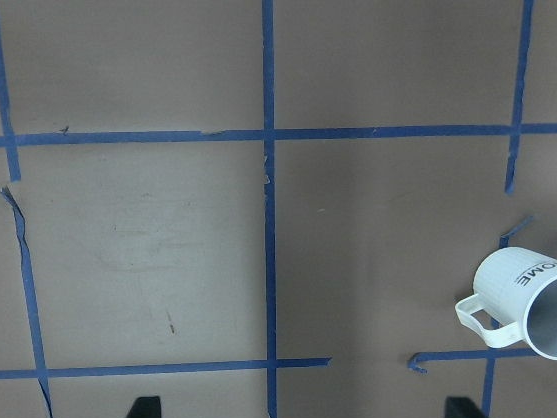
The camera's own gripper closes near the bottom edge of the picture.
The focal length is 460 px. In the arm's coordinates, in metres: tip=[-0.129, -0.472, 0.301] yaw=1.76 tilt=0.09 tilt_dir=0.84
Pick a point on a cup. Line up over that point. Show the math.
Cup: pixel (528, 290)
Going straight down, the gripper lands at: (260, 242)
Offset right in the picture ≈ 0.224 m
Offset up in the picture ≈ -0.032 m
Picture right, in the arm's axes = (cos(yaw), sin(yaw)) = (cos(1.76), sin(1.76)) = (-0.188, 0.982)
Picture up, in the arm's axes = (-sin(yaw), cos(yaw)) = (-0.982, -0.188)
Move = offset right × picture right + offset up × picture up = 0.224 × (-0.188, 0.982) + (-0.032) × (-0.982, -0.188) = (-0.011, 0.226) m
Target = tip + move = (-0.129, -0.472) + (-0.011, 0.226) = (-0.140, -0.246) m
Length of the move = √((-0.011)² + 0.226²) = 0.226 m
Lined up before the move (within 0.02 m)? 0.226 ≥ 0.02, so no
